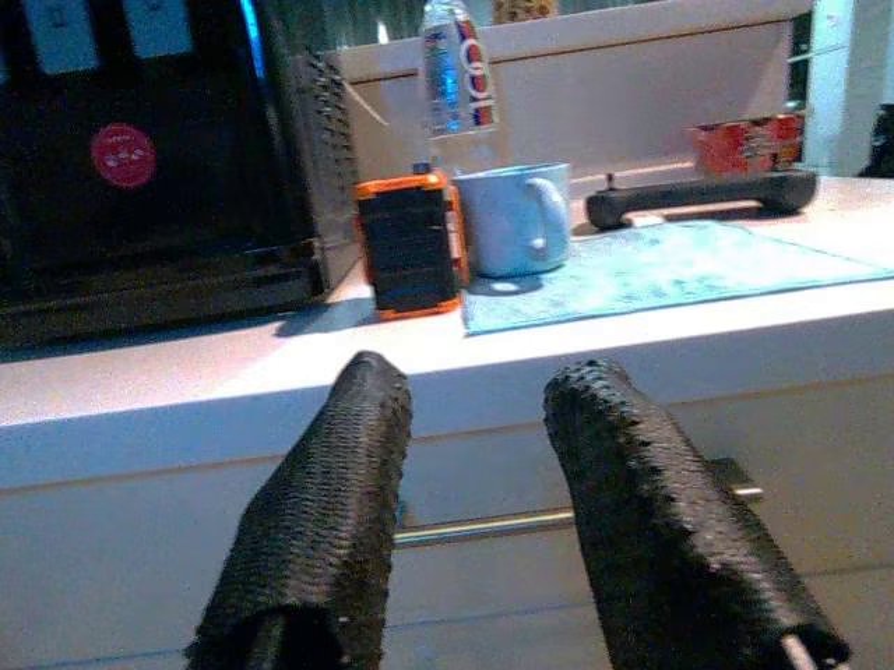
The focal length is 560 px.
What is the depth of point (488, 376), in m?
0.270
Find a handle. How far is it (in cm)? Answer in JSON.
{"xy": [551, 198], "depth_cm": 38.1}
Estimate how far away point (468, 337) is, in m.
0.309
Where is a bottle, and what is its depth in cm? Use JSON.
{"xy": [457, 83], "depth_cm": 61.4}
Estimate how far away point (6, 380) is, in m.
0.364
